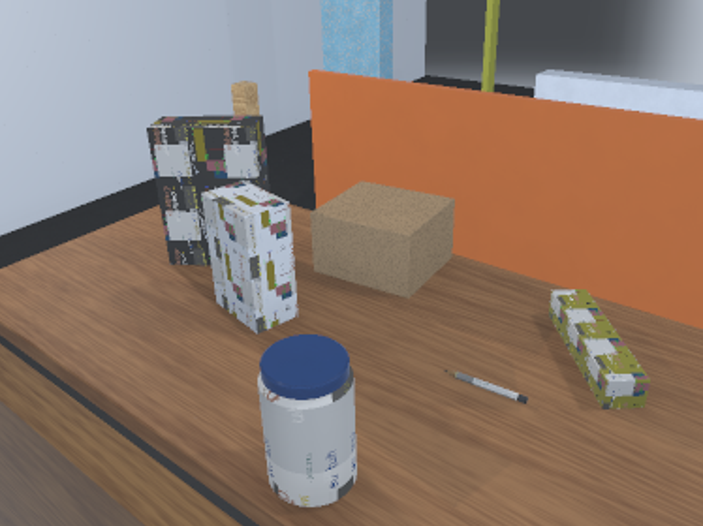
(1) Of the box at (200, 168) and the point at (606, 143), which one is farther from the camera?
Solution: point at (606, 143)
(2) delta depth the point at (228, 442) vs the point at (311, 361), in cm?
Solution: 11
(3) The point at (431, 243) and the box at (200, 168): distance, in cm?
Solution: 35
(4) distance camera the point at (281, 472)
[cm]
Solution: 58
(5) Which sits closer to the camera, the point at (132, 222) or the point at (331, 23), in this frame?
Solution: point at (132, 222)
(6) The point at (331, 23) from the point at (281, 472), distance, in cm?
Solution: 253
